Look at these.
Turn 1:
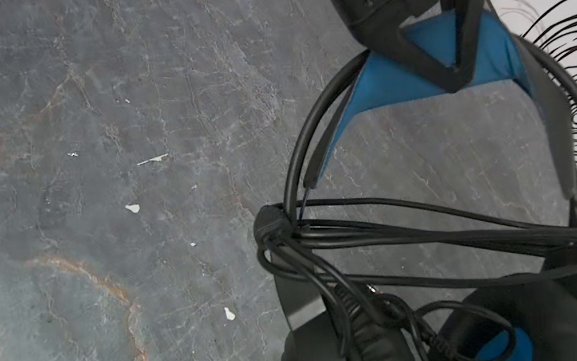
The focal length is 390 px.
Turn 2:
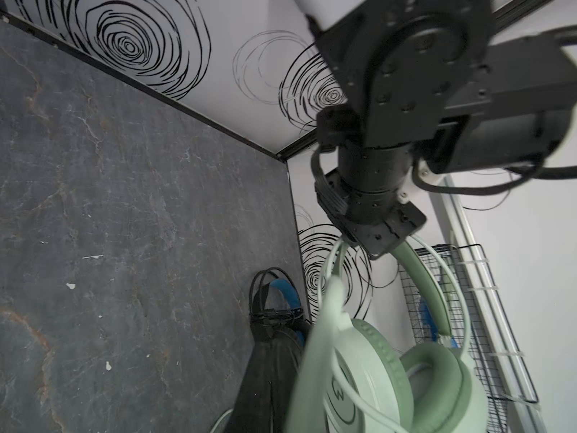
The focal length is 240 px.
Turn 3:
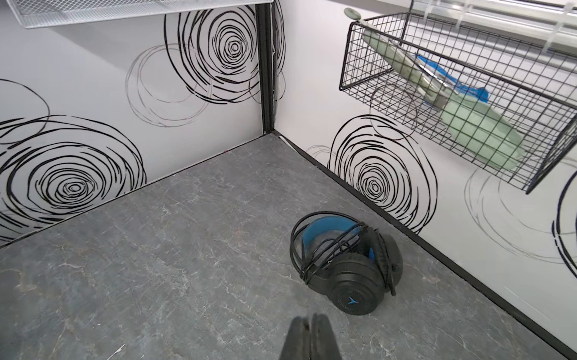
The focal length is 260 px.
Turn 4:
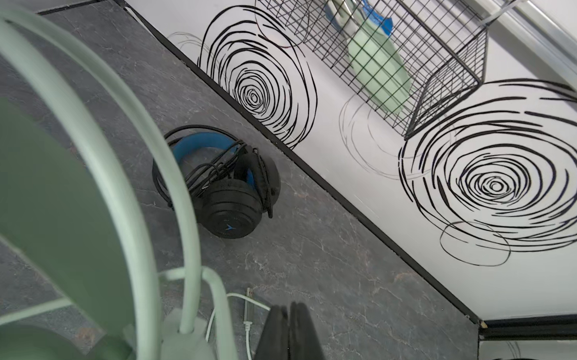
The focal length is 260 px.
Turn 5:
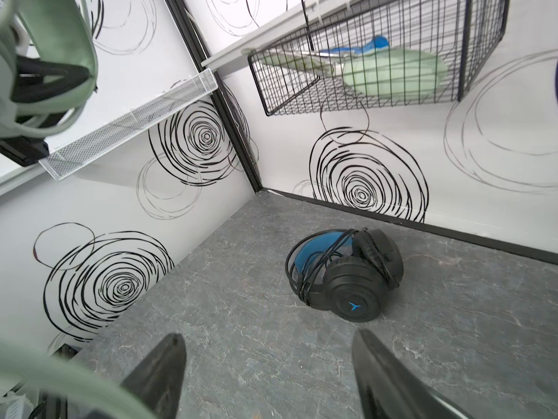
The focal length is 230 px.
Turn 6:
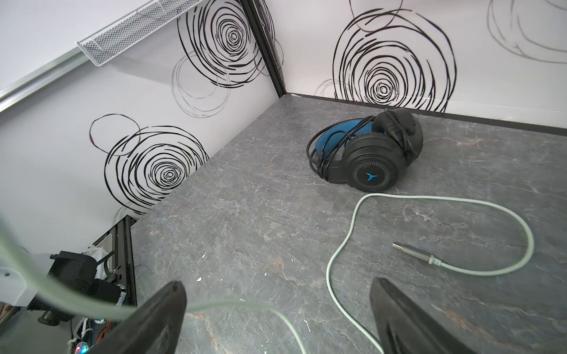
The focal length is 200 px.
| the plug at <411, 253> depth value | 0.273 m. |
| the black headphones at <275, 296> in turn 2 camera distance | 0.631 m. |
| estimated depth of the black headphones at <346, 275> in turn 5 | 0.360 m. |
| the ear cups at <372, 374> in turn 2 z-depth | 0.207 m. |
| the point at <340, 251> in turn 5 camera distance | 0.482 m. |
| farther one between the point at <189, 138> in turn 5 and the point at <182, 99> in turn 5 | The point at <189, 138> in turn 5. |
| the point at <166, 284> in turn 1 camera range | 0.346 m. |
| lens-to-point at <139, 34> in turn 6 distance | 0.505 m. |
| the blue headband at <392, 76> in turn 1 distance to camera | 0.183 m. |
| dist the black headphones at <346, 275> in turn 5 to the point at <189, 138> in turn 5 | 0.624 m. |
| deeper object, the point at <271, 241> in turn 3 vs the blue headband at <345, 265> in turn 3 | The point at <271, 241> in turn 3. |
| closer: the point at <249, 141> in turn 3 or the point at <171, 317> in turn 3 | The point at <171, 317> in turn 3. |
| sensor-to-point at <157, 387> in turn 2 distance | 0.361 m. |
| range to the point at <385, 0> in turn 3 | 0.422 m. |
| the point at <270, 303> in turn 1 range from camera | 0.355 m. |
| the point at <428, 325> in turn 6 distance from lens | 0.064 m. |
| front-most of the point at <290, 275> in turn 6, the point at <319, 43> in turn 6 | The point at <290, 275> in turn 6. |
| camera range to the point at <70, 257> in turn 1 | 0.341 m. |
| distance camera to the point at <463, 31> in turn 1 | 0.170 m. |
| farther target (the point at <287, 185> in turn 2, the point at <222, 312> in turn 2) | The point at <287, 185> in turn 2. |
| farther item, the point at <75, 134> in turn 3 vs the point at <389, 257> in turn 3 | The point at <75, 134> in turn 3. |
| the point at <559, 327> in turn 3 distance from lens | 0.418 m. |
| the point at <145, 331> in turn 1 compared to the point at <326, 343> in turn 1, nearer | The point at <326, 343> in turn 1. |
